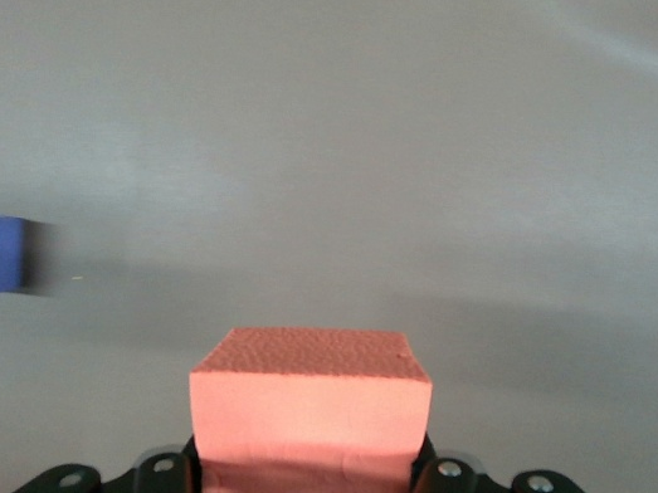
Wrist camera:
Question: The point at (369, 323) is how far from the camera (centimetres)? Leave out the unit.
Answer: 39.7

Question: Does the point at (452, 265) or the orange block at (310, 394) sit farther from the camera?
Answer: point at (452, 265)

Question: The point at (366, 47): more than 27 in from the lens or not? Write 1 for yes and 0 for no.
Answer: 0

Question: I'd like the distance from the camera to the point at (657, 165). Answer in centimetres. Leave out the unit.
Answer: 37.9

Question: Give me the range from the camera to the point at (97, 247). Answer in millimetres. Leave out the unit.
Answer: 403

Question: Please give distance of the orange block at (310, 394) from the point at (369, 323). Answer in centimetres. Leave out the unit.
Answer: 28.0

